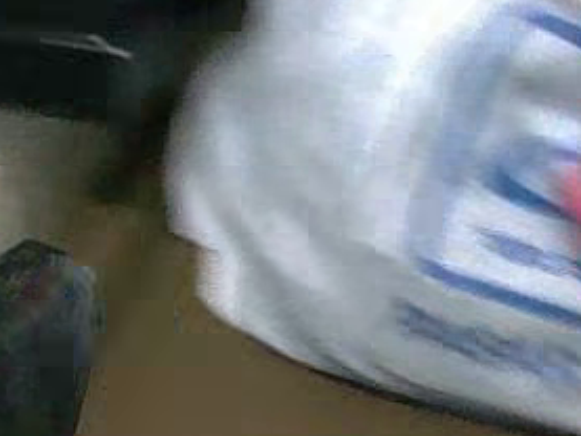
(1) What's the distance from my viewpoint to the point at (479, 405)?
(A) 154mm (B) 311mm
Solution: (B)
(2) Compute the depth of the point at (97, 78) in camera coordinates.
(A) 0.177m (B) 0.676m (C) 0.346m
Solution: (C)
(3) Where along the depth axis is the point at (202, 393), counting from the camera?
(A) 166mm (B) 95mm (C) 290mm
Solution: (C)
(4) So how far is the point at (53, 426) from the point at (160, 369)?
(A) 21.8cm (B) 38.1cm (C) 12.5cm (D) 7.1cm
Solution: (A)
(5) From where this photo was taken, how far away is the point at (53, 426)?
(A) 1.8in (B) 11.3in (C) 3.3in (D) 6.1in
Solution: (C)
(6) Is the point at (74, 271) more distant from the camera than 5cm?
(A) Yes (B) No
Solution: (A)
